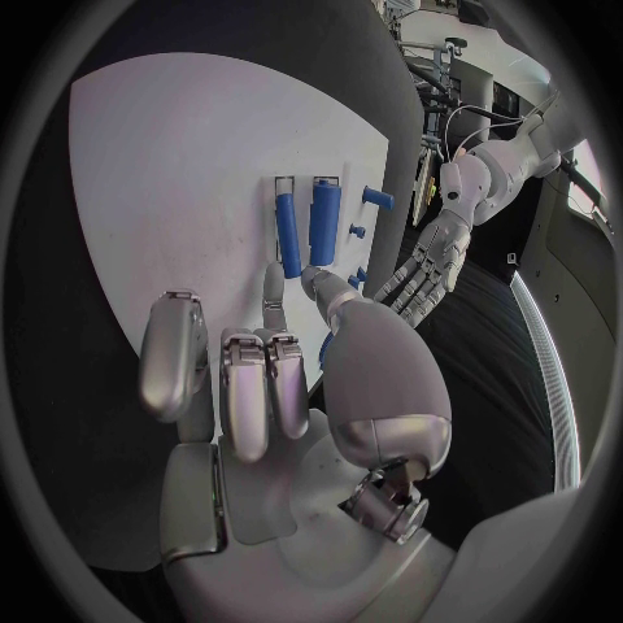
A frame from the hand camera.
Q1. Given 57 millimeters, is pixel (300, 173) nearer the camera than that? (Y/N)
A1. N

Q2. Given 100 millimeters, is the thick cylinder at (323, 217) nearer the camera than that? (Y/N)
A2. N

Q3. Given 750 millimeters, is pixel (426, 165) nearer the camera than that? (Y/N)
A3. N

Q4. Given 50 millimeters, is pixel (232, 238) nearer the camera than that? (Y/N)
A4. N

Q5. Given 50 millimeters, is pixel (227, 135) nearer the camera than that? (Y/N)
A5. N

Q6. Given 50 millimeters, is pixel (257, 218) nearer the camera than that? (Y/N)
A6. N

